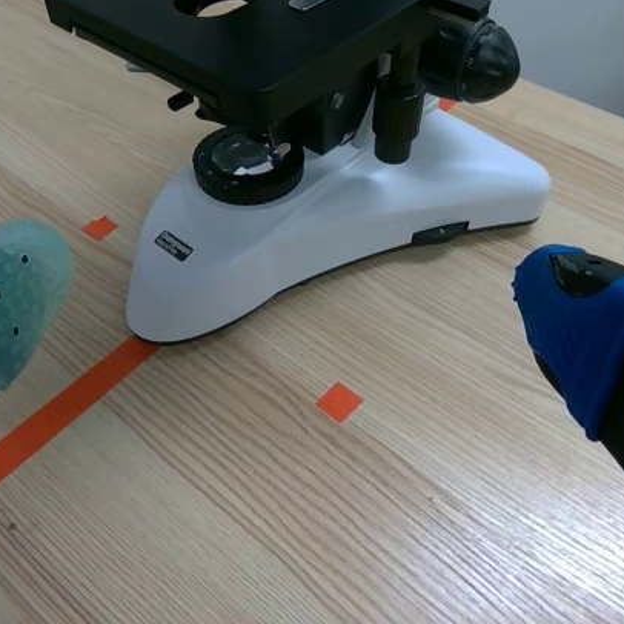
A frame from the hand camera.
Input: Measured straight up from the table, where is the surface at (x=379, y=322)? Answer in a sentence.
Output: It's 0.0 cm up.
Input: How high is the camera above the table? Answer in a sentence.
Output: It's 30.6 cm up.
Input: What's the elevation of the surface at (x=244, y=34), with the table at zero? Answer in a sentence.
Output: Its height is 18.5 cm.
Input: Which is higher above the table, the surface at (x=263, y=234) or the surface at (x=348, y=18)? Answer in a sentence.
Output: It's the surface at (x=348, y=18).
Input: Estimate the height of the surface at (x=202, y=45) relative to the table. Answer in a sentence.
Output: Its height is 18.5 cm.
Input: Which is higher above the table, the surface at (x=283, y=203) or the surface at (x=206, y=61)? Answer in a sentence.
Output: It's the surface at (x=206, y=61).
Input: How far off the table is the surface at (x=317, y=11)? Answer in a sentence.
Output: It's 18.6 cm up.
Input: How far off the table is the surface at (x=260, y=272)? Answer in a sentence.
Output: Its height is 4.2 cm.
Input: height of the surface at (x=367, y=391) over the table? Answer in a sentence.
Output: Its height is 0.0 cm.
